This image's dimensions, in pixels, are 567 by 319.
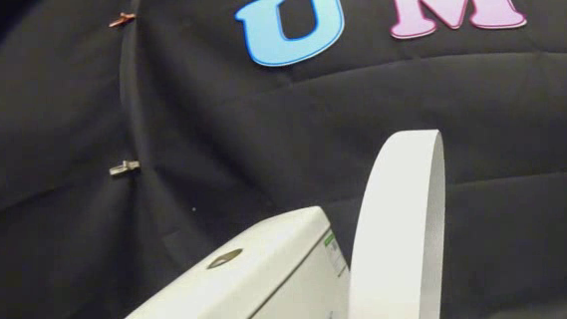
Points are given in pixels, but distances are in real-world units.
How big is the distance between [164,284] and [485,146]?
109.5 cm

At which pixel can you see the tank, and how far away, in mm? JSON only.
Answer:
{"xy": [234, 310], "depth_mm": 265}

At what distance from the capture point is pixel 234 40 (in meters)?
0.92

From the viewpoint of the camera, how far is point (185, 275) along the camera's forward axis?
0.36m

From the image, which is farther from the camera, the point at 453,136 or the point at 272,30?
the point at 272,30

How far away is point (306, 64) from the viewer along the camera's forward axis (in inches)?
33.31

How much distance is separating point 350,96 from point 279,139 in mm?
221

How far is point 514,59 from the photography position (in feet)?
2.14

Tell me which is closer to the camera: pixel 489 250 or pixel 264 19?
pixel 489 250

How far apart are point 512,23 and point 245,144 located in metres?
0.80

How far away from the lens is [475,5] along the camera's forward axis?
0.69 meters

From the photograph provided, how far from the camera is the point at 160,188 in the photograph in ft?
3.46

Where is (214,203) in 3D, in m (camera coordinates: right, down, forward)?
(-0.216, 0.141, 0.999)

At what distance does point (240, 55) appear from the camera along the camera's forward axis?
36.02 inches

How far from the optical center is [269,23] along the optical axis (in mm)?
896

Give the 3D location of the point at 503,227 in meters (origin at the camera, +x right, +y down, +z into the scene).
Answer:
(0.575, 0.188, 0.700)

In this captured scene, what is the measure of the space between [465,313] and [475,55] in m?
0.87
